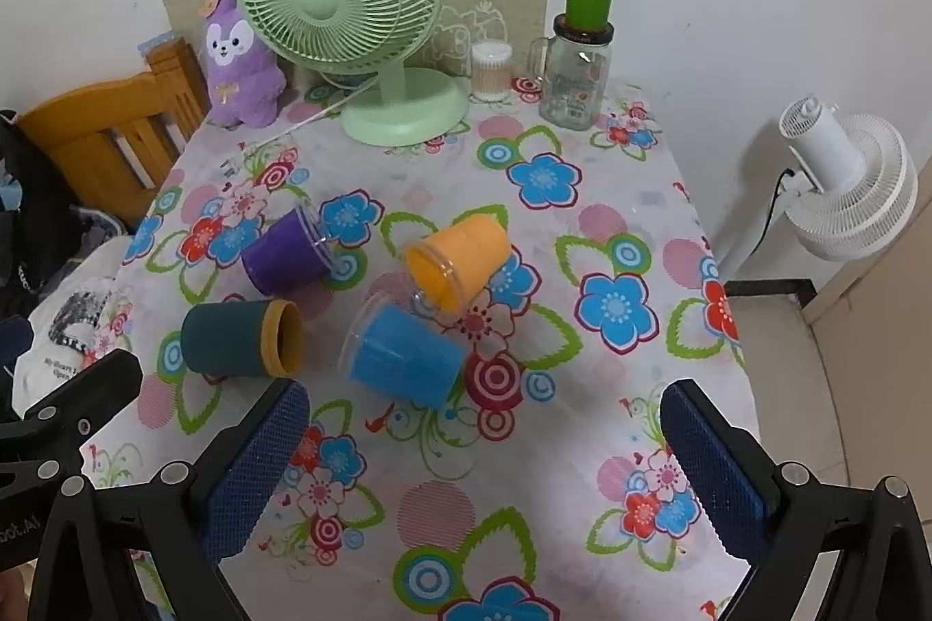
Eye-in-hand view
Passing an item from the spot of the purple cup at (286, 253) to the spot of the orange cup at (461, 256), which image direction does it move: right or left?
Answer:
right
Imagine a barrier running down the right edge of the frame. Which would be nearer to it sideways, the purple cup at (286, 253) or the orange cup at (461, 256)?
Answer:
the orange cup
